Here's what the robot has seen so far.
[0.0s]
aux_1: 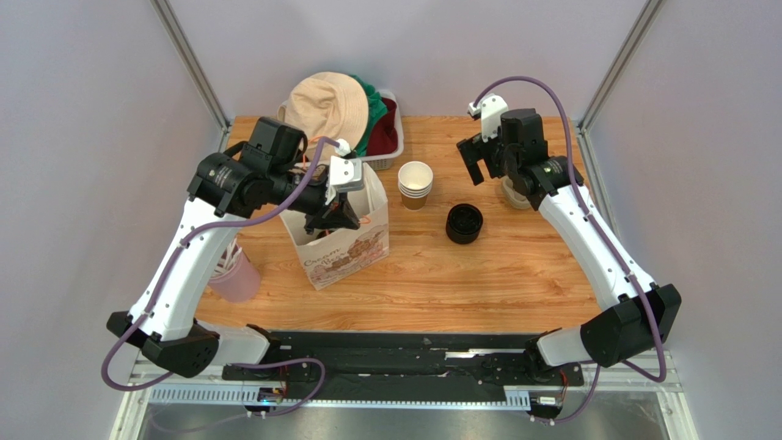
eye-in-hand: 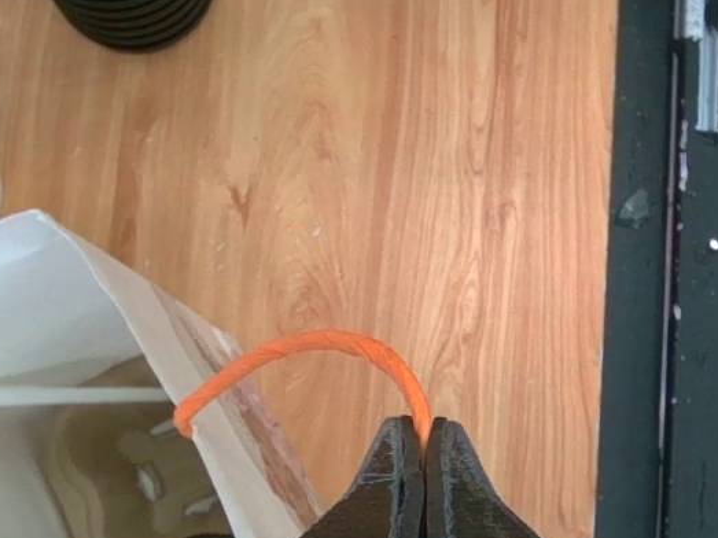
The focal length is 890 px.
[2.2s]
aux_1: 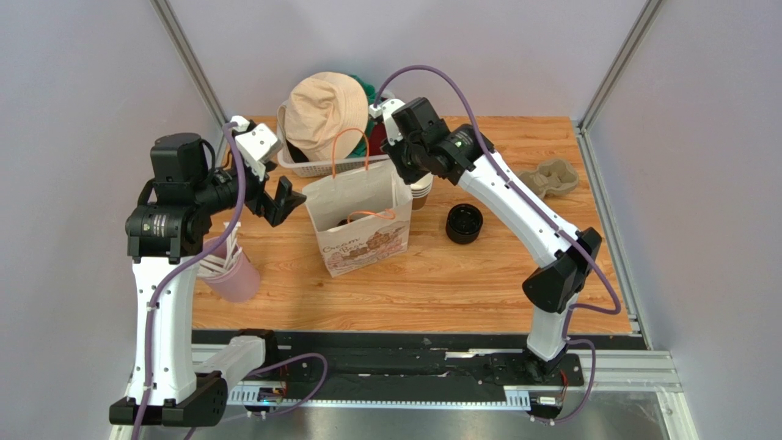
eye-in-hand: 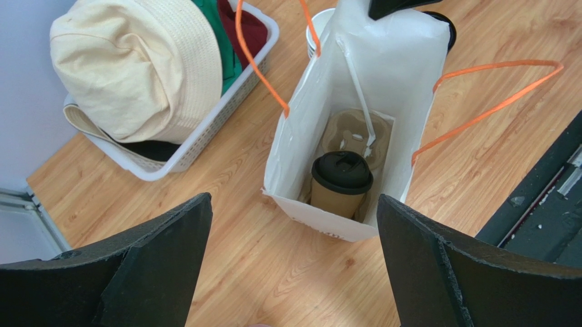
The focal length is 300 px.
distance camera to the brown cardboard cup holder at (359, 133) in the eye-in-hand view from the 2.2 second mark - 18.7 inches
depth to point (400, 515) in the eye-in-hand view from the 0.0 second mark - 3.9 inches
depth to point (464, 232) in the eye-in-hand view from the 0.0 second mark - 19.4 inches
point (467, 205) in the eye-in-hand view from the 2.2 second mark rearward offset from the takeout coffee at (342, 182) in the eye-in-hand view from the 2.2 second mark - 3.5 inches
